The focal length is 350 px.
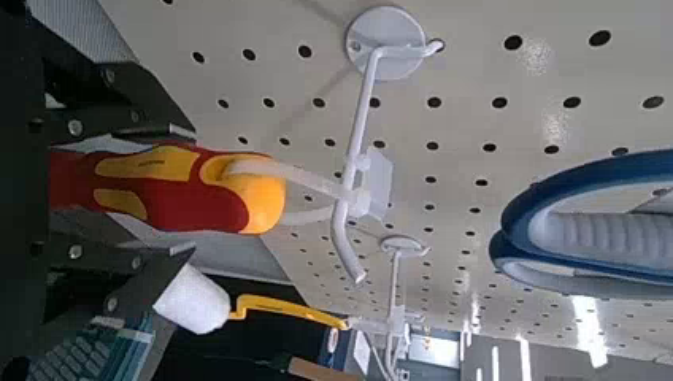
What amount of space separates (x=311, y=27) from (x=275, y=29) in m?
0.02

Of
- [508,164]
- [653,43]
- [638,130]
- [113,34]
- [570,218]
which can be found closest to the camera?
[570,218]

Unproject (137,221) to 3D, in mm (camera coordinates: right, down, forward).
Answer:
(-267, 36, 454)

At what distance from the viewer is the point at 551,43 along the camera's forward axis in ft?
0.42

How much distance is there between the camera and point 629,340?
346 millimetres

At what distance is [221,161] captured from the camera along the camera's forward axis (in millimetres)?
106

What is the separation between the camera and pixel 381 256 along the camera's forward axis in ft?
1.00

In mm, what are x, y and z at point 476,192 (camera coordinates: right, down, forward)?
(84, -1, 208)

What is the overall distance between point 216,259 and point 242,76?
378 millimetres

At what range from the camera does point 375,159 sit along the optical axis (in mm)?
117

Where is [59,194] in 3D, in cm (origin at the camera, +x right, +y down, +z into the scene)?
(-10.3, 0.0, 12.6)

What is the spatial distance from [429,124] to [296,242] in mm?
187

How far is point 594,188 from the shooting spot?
6.5 cm

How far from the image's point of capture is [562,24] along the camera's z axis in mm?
123

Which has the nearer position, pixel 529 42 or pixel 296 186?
pixel 529 42

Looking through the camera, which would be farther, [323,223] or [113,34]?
[323,223]

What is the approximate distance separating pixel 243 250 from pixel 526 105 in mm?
373

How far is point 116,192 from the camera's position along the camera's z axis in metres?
0.11

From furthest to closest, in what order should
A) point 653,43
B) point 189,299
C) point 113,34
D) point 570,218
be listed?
point 189,299 → point 113,34 → point 653,43 → point 570,218

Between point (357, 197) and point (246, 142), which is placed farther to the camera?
point (246, 142)

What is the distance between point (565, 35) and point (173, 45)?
0.17 m

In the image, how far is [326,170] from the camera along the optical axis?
0.732 feet

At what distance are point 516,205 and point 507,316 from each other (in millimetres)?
339
